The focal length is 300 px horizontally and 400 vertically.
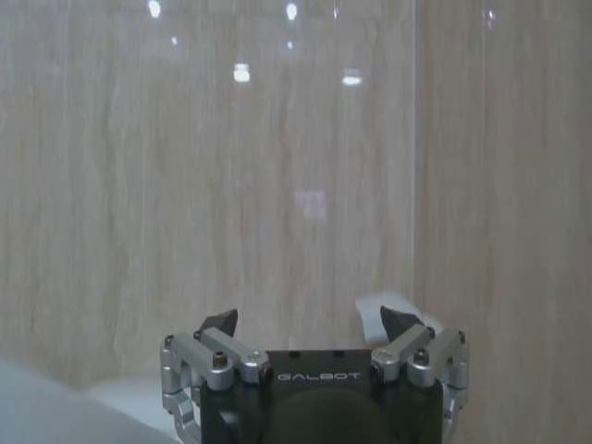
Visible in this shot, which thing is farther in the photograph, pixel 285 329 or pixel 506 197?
pixel 285 329

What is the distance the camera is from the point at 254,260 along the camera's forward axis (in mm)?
690

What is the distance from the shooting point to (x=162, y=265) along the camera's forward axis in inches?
26.92

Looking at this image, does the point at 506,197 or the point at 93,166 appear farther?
the point at 93,166

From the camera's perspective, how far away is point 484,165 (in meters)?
0.441

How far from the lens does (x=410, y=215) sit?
0.677m

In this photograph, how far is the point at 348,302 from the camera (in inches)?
26.84

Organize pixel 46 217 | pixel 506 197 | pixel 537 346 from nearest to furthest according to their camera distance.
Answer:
pixel 537 346, pixel 506 197, pixel 46 217

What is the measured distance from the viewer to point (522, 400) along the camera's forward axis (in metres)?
0.363

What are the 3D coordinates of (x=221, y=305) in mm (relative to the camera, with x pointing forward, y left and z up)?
(691, 176, -139)

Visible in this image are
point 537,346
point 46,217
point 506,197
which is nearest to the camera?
point 537,346

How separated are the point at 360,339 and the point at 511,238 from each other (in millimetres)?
380

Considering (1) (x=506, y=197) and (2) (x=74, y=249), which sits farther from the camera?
(2) (x=74, y=249)

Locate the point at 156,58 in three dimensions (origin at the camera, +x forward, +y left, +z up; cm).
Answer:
(69.0, 32.6, 28.9)

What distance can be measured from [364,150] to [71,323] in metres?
0.724

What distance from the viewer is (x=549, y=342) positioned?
32.2cm

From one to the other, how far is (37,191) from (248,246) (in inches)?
19.15

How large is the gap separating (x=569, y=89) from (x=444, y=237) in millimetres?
283

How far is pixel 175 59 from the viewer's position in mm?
691

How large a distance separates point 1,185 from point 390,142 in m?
0.883

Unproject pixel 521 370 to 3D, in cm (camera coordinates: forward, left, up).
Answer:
(36.3, -27.5, -13.4)

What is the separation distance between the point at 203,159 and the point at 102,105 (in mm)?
250

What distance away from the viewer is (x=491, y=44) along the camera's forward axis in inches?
16.74
